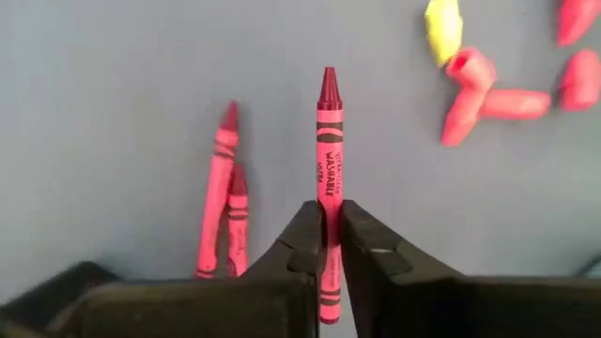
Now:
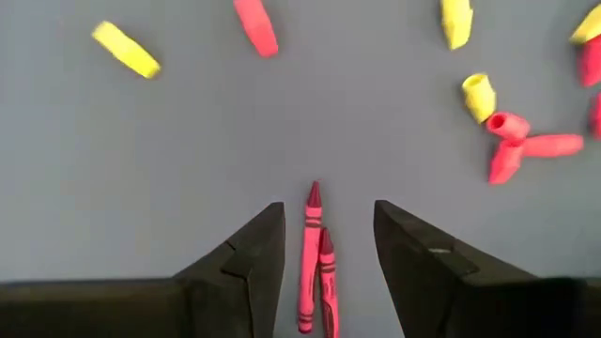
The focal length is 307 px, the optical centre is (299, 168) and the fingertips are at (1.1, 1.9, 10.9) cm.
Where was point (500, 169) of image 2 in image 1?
[454, 126]
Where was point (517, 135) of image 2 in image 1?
[480, 84]
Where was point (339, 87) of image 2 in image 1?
out of view
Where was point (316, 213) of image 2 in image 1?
[230, 141]
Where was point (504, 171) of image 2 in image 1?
[459, 129]
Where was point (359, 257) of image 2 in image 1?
[279, 209]
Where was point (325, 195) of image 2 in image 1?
[244, 121]
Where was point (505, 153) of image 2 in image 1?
[463, 106]
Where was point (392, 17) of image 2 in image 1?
out of view
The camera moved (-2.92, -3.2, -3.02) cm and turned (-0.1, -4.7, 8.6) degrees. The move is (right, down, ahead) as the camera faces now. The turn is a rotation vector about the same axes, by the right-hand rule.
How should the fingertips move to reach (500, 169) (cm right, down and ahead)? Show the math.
Match in image 1: (454, 126)
Lens distortion: small
With the camera's turn undone = (454, 126) rotated by (0.1, 4.7, -8.6) degrees = (478, 98)
Shift in y = 98 - 169 = -71 px
Pixels from centre = 98 - 168 = -70 px
Depth = (focal length * move down - pixels from centre * move ahead) / shift = (307 * (-3.2) - (-70) * (-3.02)) / (-71) = (-982.4 - 211.4) / (-71) = -1193.8 / (-71) = 16.8 cm
Right of the camera = (x - centre x) * depth / focal length = (500 - 299) * 16.8 / 307 = 11.0 cm
Down from the camera = (y - centre y) * depth / focal length = (169 - 168) * 16.8 / 307 = 0.1 cm
Offset = (right, down, depth) - fingertips = (11.0, 0.1, 16.8) - (1.1, 1.9, 10.9) = (9.9, -1.8, 5.9) cm
Is that point where the fingertips would close? no
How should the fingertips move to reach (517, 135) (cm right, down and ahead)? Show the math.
Match in image 1: (480, 84)
Lens distortion: small
With the camera's turn undone = (480, 84) rotated by (0.1, 4.7, -8.6) degrees = (500, 50)
Shift in y = 50 - 135 = -85 px
Pixels from centre = 50 - 168 = -118 px
Depth = (focal length * move down - pixels from centre * move ahead) / shift = (307 * (-3.2) - (-118) * (-3.02)) / (-85) = (-982.4 - 356.36) / (-85) = -1338.76 / (-85) = 15.8 cm
Right of the camera ~ 11.4 cm
Down from the camera ~ -1.7 cm
Offset = (right, down, depth) - fingertips = (11.4, -1.7, 15.8) - (1.1, 1.9, 10.9) = (10.3, -3.6, 4.9) cm
Is that point where the fingertips would close? no
